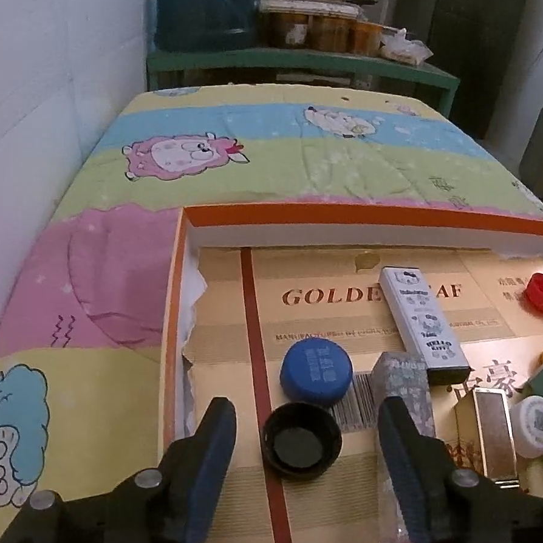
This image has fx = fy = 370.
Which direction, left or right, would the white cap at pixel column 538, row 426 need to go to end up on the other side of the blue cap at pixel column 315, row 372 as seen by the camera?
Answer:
left
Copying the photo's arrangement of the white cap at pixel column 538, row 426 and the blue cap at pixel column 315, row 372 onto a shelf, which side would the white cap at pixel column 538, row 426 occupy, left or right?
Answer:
right
